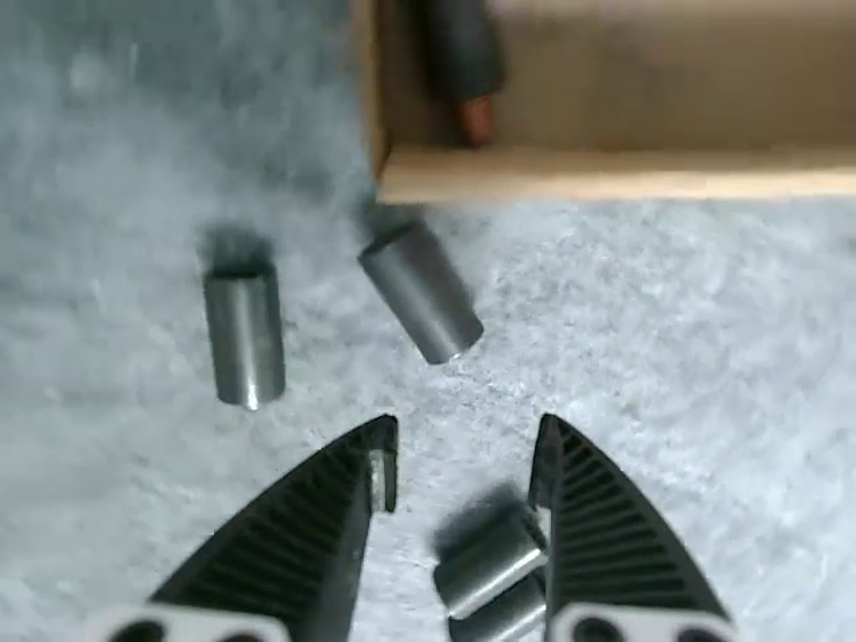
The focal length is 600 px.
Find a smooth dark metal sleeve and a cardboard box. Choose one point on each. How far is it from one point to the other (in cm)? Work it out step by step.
Smooth dark metal sleeve: at (242, 300), depth ~ 14.6 cm
Cardboard box: at (631, 99), depth ~ 14.9 cm
Offset across the image ~ 10.7 cm
Depth offset = 14.9 - 14.6 = 0.3 cm
Straight-line distance = sqrt(offset across the image**2 + depth offset**2) = sqrt(10.7**2 + 0.3**2) = 10.7 cm
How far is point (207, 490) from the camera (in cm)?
17.8
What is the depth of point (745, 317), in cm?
17.1
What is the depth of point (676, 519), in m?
0.191
